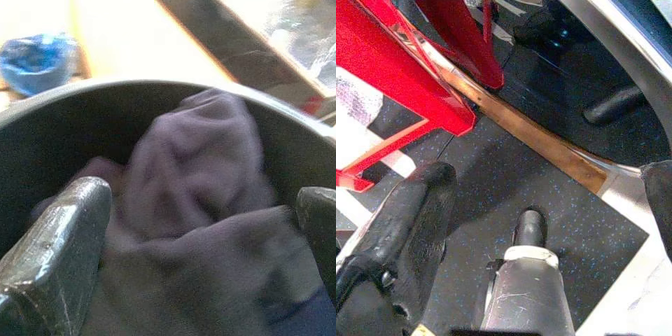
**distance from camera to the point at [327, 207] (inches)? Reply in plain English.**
The point at [327, 207] lies at roughly 3.2in from the camera.

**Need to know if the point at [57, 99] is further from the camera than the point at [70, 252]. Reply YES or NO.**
YES.

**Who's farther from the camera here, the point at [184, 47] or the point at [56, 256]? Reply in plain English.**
For the point at [184, 47] versus the point at [56, 256], the deeper object is the point at [184, 47].

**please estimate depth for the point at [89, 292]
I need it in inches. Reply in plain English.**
The camera sees the point at [89, 292] at a depth of 3.1in.

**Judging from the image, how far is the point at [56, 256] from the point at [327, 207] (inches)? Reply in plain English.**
The 3D distance between the point at [56, 256] and the point at [327, 207] comes to 2.9in.

